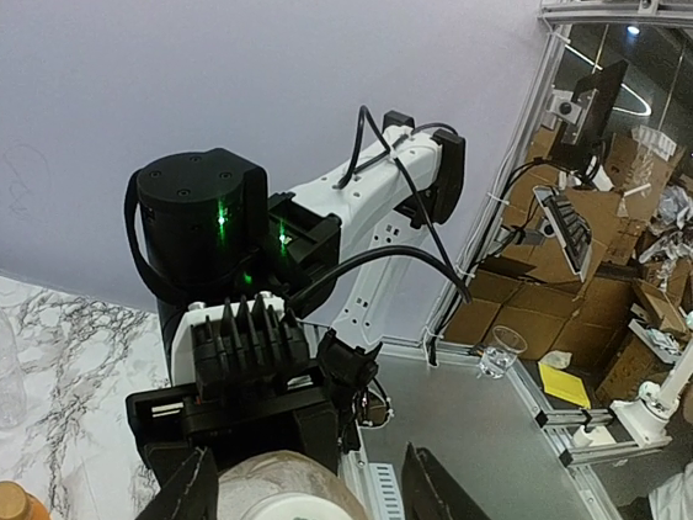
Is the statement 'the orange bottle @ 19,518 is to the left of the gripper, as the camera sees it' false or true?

true

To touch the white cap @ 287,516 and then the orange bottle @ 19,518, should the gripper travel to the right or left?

left

